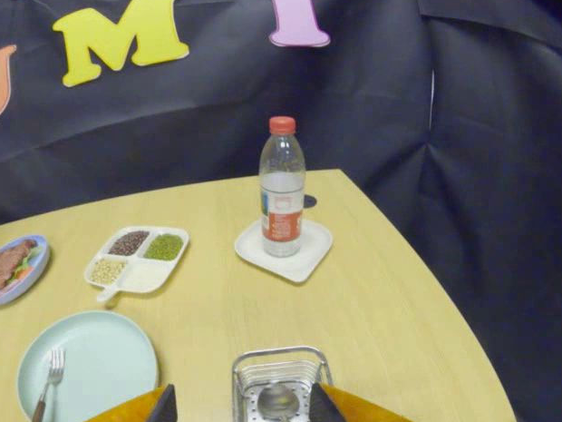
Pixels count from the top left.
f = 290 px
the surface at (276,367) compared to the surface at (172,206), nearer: The surface at (276,367)
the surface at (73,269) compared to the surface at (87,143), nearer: The surface at (73,269)
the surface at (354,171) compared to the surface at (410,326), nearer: The surface at (410,326)
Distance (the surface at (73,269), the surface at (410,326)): 54.8 cm
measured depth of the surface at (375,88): 78.2 cm
